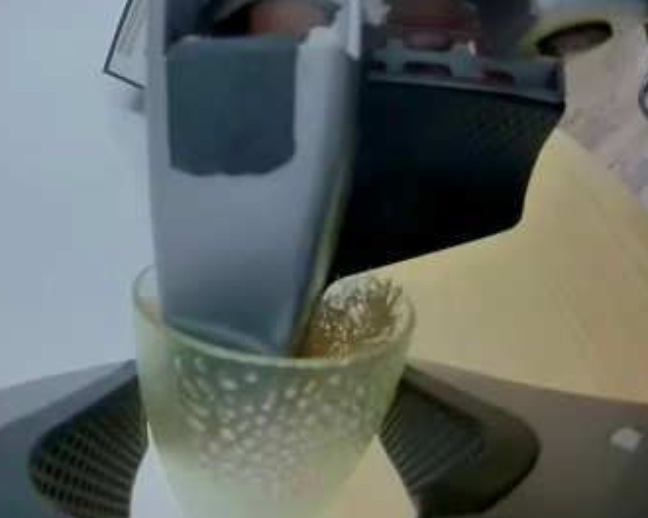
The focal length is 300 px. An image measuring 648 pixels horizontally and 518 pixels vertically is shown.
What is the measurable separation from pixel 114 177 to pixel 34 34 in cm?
85.3

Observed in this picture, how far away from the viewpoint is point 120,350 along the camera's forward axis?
416 mm

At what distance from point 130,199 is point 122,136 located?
249mm

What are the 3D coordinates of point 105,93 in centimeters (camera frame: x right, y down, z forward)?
(-69.8, -53.5, 69.1)

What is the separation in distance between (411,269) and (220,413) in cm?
28.5

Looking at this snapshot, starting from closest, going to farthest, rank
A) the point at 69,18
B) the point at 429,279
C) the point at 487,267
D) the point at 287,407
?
the point at 287,407
the point at 487,267
the point at 429,279
the point at 69,18

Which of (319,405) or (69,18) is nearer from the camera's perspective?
(319,405)

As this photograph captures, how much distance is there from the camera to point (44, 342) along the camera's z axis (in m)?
0.328

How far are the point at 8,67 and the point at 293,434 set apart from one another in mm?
1153

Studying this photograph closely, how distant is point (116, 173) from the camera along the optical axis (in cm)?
58.5

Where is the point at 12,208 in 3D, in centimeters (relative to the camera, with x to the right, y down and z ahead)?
(-58.2, -7.6, 36.2)

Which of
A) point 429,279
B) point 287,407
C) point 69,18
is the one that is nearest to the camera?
point 287,407

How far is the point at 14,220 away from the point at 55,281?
0.156m

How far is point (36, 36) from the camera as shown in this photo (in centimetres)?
57.1

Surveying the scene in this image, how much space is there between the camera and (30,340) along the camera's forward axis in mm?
312

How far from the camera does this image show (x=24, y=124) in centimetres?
43.8

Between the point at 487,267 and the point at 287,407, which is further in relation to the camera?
the point at 487,267

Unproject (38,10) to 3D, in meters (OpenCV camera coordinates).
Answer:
(-1.226, -1.097, 0.630)

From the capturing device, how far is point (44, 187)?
1.404 feet

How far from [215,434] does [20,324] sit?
0.516m

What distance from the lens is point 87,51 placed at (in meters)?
0.733

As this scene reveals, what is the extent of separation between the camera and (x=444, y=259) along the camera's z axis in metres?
0.288
